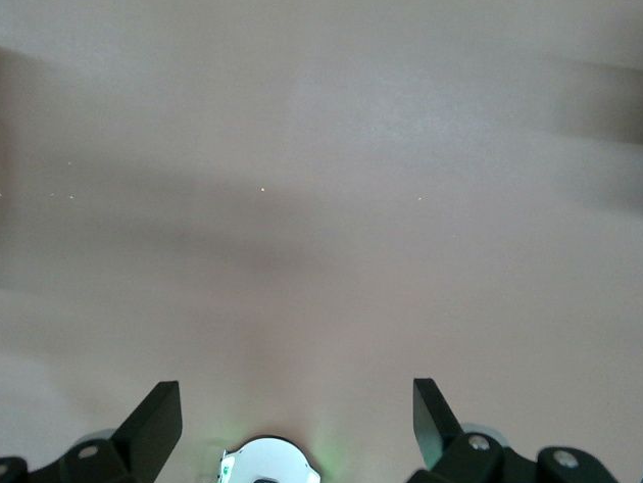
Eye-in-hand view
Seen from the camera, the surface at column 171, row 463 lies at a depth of 0.769 m.
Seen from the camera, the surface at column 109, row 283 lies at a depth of 0.681 m.
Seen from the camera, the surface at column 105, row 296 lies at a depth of 0.687 m.
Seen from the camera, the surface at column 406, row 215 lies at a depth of 0.631 m.
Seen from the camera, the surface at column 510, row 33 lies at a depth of 0.560 m.
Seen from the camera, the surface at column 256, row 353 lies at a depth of 0.702 m.
